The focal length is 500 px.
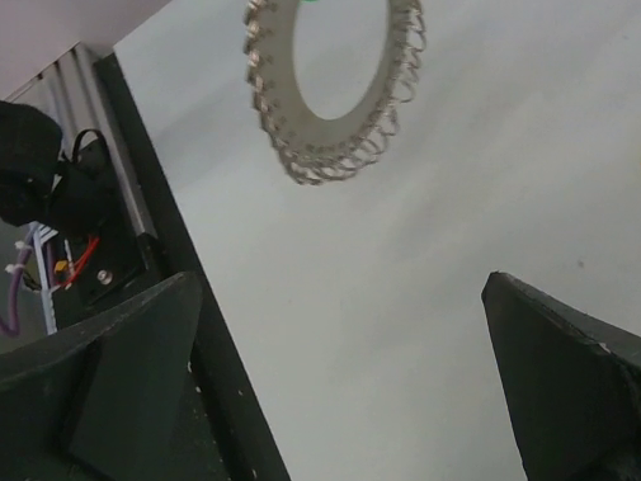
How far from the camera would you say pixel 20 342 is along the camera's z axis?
0.509 m

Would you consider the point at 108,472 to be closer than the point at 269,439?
Yes

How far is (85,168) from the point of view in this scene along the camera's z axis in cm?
56.0

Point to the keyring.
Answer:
(334, 46)

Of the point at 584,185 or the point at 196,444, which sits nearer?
the point at 584,185

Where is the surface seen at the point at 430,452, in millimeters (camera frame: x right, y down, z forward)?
(72, 137, 321)

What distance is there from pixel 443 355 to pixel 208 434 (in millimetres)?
189

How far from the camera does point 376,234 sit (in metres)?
0.396

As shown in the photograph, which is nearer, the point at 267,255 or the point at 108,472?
the point at 108,472

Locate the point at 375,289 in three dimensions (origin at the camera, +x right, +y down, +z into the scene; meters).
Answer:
(0.042, 0.038, 0.379)

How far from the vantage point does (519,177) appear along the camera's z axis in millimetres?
365

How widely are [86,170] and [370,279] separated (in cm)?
35.9

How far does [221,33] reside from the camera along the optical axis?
0.578 m

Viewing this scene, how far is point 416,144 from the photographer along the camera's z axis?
0.414 meters

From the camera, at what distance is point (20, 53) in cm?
66.4

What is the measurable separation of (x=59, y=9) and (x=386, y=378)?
0.624 meters

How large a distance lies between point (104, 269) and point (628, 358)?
18.95 inches

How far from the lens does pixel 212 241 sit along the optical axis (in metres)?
0.463
